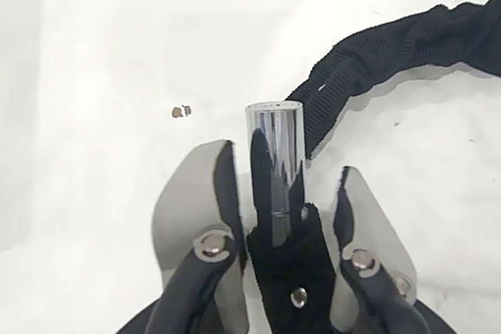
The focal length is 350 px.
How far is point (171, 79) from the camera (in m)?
0.161
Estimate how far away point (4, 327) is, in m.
0.146
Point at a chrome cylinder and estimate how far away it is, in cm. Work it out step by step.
Position in the image: (276, 122)
Opposite edges: (273, 101), (285, 243)
Span in pixels = √((285 − 273)² + (243 − 101)²) = 143 px
Physical span ≈ 4.6 cm
Depth = focal length × physical span ÷ span in pixels = 350 × 4.6 ÷ 143 = 11.3 cm
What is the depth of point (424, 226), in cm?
13.5
